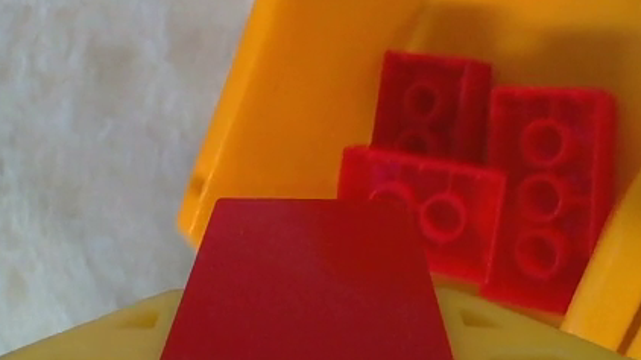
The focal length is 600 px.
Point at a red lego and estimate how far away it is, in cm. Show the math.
Position in the image: (306, 327)
Edges: (172, 326), (444, 326)
Span in pixels = 444 - 172 = 272 px
Physical span ~ 3.1 cm
Distance = focal length * physical span / span in pixels = 600 * 3.1 / 272 = 6.8 cm
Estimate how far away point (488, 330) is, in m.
0.075
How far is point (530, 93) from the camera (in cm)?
17.5
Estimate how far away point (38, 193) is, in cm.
40.0
